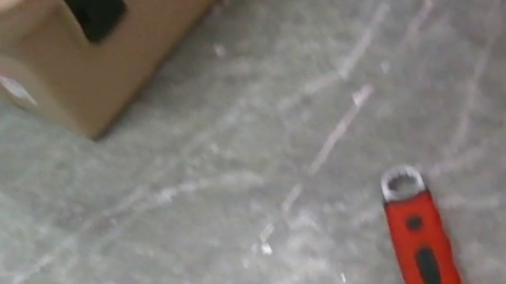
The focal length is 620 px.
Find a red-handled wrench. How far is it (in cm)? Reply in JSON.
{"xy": [413, 217], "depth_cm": 43.6}
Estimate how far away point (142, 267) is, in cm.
53.0
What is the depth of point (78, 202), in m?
0.608
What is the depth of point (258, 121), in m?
0.571
